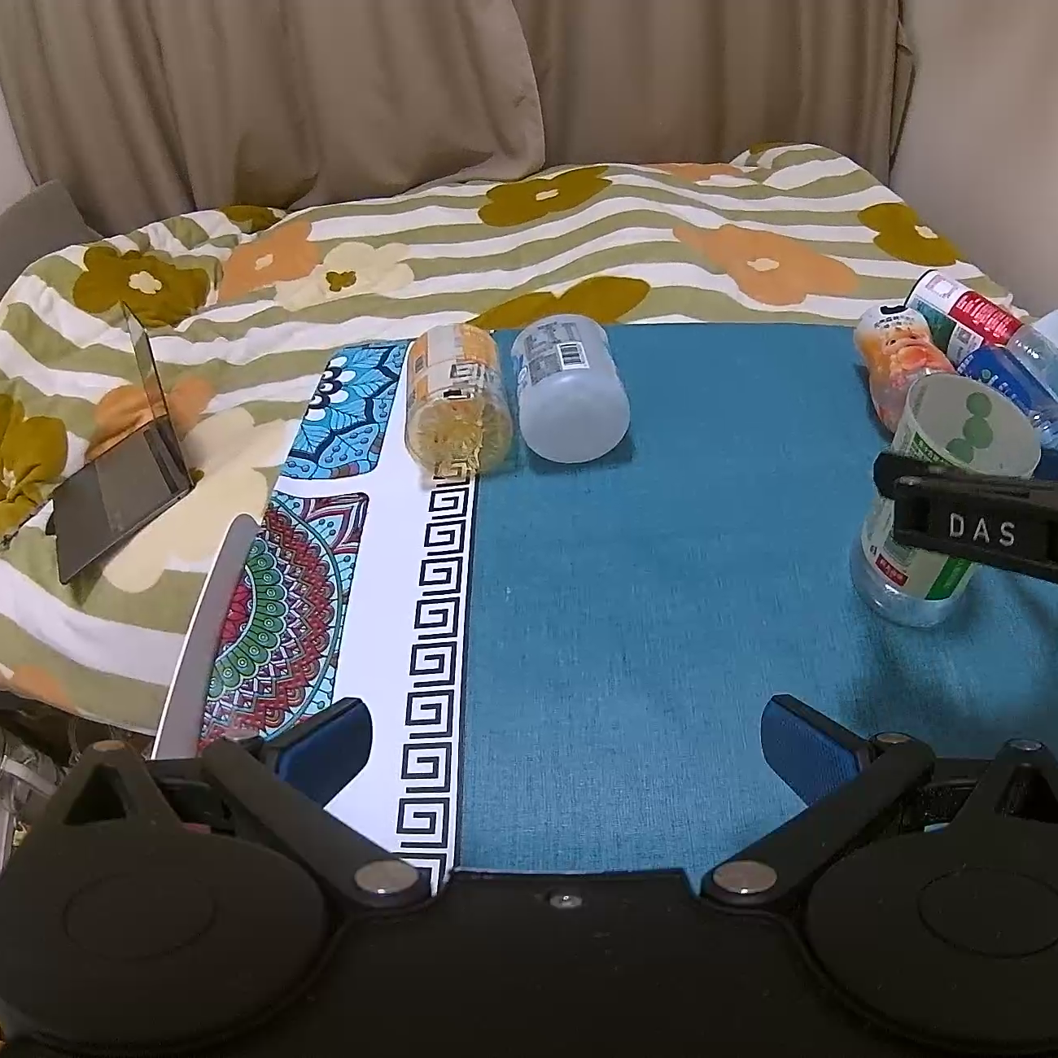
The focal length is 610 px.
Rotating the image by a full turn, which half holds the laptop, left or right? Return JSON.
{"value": "left"}

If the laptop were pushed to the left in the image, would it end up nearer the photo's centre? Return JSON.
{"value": "no"}

